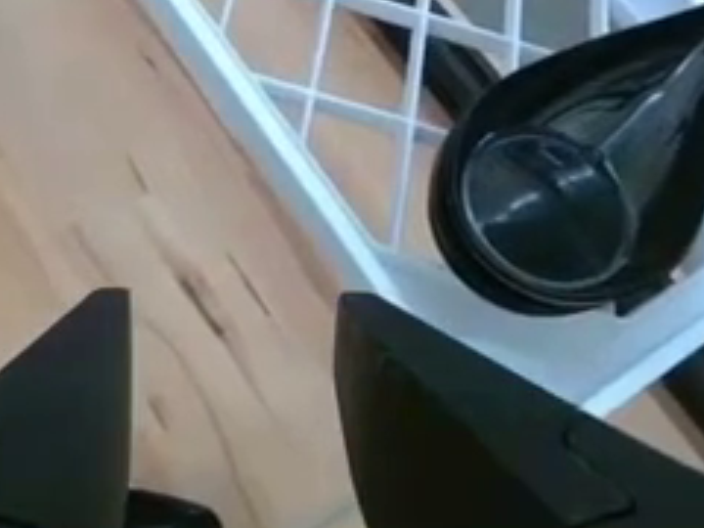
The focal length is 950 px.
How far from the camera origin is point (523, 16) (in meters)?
0.277

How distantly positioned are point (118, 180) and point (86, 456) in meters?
0.303

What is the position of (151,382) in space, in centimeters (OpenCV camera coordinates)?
(-7.1, 4.2, 33.6)

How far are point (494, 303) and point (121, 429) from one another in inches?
5.14

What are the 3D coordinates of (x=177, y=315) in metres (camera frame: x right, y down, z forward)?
(-0.065, 0.019, 0.350)

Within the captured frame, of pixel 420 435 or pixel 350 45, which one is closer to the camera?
pixel 420 435

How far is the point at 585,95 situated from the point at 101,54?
0.232 meters

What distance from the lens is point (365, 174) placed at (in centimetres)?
40.7

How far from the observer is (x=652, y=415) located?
0.402 m

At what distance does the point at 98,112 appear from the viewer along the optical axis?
374mm

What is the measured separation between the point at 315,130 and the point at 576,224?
0.687ft

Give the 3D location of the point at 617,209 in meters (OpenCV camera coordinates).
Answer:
(0.054, -0.012, 0.216)

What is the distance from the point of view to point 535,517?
6.9 centimetres

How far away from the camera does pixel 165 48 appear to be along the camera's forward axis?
0.400 m

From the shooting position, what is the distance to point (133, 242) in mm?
356

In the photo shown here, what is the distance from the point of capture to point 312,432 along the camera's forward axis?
13.80 inches

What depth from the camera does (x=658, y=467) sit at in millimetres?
74

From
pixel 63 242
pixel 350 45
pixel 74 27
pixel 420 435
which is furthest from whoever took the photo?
pixel 350 45

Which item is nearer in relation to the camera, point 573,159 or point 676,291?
point 573,159

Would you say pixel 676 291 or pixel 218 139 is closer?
pixel 676 291

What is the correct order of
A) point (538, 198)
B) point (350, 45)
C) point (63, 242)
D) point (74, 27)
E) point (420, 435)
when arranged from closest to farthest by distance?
point (420, 435)
point (538, 198)
point (63, 242)
point (74, 27)
point (350, 45)

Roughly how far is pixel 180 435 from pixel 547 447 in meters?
0.271

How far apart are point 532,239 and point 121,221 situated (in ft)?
0.636
